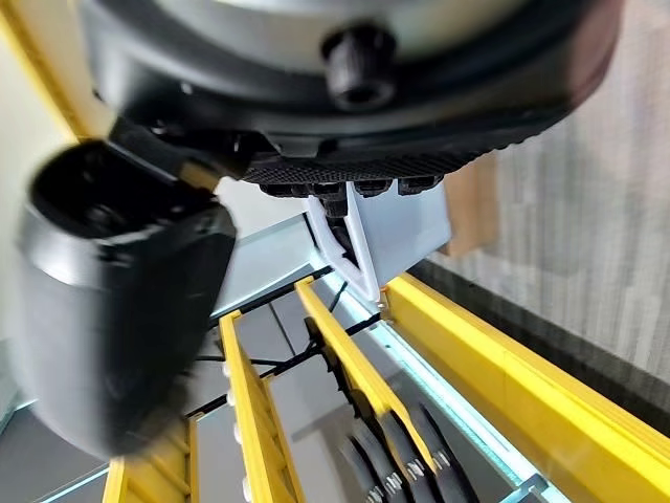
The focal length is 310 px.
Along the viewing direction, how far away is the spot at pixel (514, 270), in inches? around 37.1 inches
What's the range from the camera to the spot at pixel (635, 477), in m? around 0.598 metres
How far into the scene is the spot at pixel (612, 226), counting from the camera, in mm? around 631 millimetres
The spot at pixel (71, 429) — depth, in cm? around 8.1 centimetres
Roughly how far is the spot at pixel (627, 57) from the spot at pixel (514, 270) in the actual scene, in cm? around 57.9 centimetres
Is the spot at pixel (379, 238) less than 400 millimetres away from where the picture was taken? no
